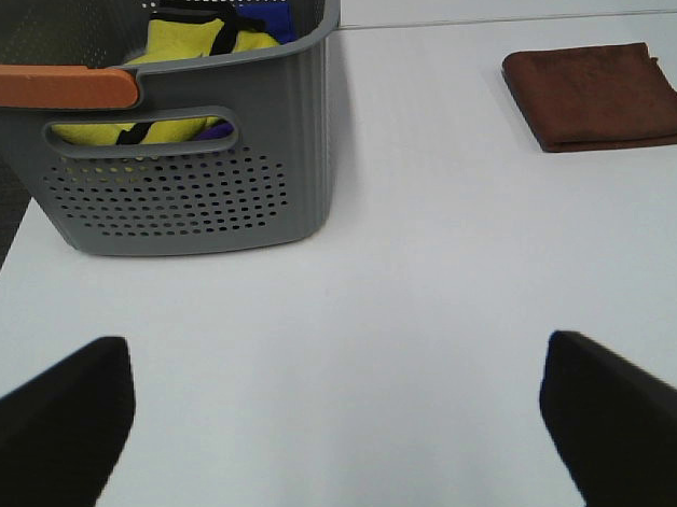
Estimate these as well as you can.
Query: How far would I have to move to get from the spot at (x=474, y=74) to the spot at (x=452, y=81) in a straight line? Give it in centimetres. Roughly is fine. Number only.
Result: 3
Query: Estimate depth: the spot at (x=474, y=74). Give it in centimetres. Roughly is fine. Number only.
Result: 58
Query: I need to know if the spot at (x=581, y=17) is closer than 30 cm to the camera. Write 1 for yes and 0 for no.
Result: 0
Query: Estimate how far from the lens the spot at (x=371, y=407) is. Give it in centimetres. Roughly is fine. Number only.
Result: 36
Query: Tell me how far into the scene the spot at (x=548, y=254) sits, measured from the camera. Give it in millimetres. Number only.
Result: 427
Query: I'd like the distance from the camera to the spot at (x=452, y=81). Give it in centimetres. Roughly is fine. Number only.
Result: 57
